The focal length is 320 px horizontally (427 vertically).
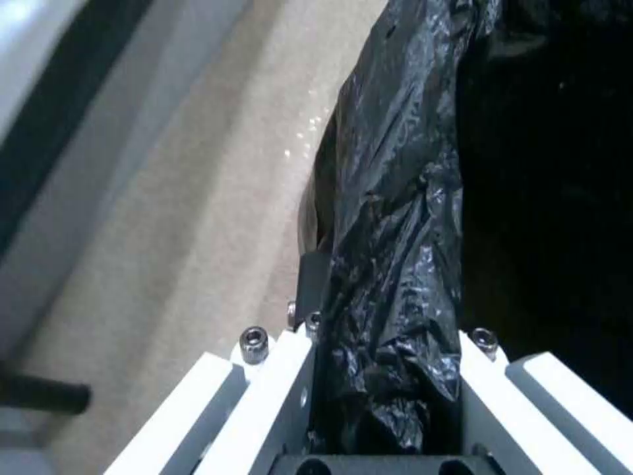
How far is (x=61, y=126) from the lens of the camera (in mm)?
309

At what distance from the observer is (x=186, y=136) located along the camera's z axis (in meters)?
0.540

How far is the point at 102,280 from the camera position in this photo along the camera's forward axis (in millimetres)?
460

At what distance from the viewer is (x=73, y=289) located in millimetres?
455

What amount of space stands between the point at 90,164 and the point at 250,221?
8.87 inches

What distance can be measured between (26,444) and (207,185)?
33.2 cm

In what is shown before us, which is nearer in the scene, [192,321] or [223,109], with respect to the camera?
[192,321]

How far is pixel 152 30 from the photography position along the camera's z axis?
0.461 meters

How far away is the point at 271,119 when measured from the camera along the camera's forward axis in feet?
1.803

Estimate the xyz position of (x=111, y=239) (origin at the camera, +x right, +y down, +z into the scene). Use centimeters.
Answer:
(-31.1, -0.1, 48.0)

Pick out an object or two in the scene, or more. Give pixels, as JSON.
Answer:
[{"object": "bag liner", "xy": [395, 263]}]

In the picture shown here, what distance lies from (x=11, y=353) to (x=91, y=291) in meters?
0.109

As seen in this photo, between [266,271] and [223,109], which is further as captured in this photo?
[223,109]

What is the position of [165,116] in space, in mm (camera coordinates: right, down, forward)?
(-258, -156, 540)

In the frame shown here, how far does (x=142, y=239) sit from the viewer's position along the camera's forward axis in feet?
1.574

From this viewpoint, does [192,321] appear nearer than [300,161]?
Yes

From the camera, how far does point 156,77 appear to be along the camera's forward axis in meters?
0.496

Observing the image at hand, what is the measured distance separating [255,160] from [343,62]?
218 millimetres
